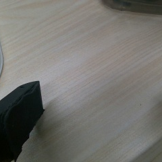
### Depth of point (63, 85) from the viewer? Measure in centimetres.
11.2 cm

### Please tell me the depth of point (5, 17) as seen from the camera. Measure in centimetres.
14.9 cm

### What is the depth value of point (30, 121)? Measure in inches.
3.1 in

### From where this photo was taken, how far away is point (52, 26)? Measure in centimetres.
14.0 cm

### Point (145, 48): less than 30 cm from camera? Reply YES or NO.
YES

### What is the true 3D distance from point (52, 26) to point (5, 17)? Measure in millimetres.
49 mm

